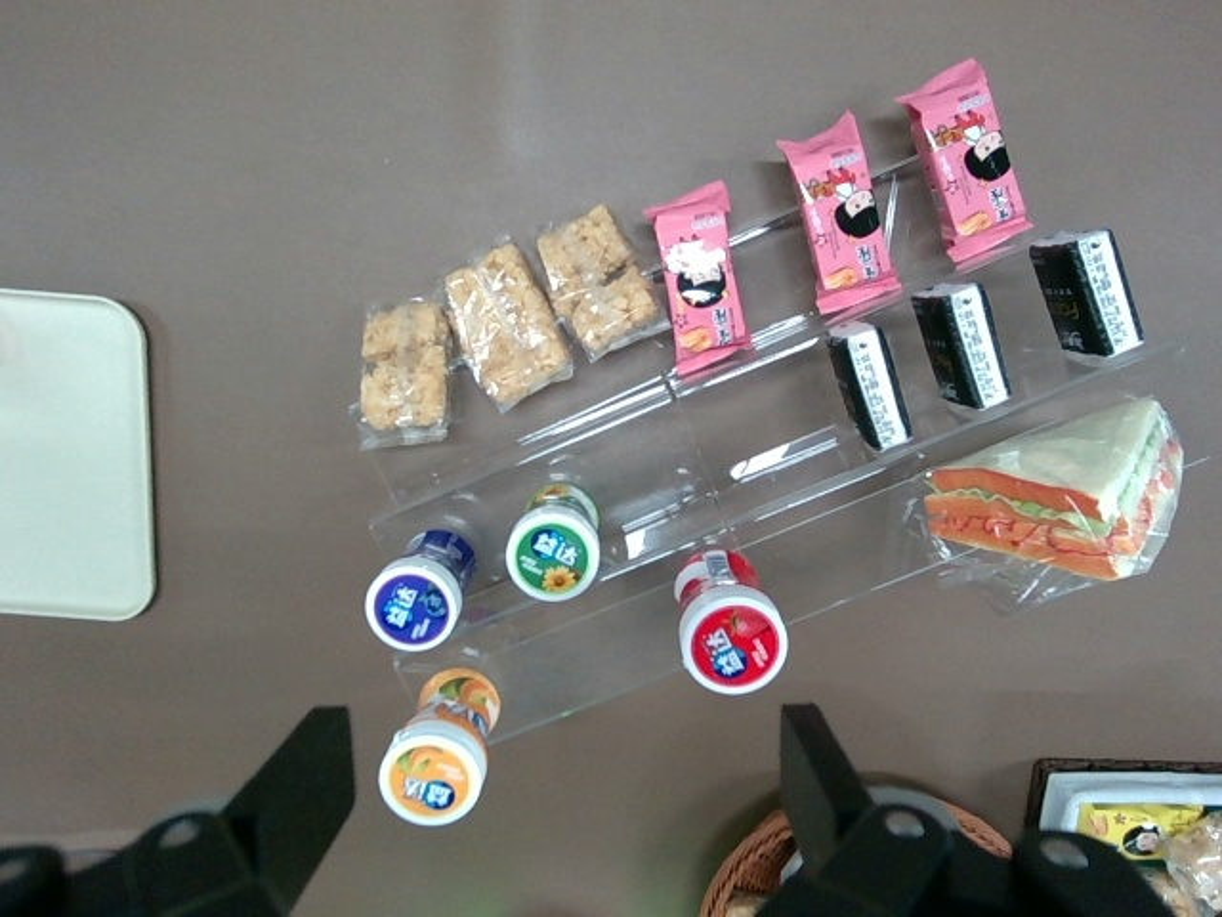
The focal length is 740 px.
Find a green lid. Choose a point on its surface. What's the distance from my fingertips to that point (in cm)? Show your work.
Where the fingertips would meet: at (573, 712), depth: about 15.5 cm
Green lid: at (554, 547), depth: about 43.6 cm
Ahead = object depth - fingertip depth = 43.6 - 15.5 = 28.1 cm
Right of the fingertips: about -2.8 cm
Down from the fingertips: about -0.2 cm
Straight-line distance = sqrt(ahead^2 + right^2 + down^2) = sqrt(28.1^2 + (-2.8)^2 + (-0.2)^2) = 28.2 cm
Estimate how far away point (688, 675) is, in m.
0.632
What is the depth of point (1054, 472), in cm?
37.7
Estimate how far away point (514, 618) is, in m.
0.621
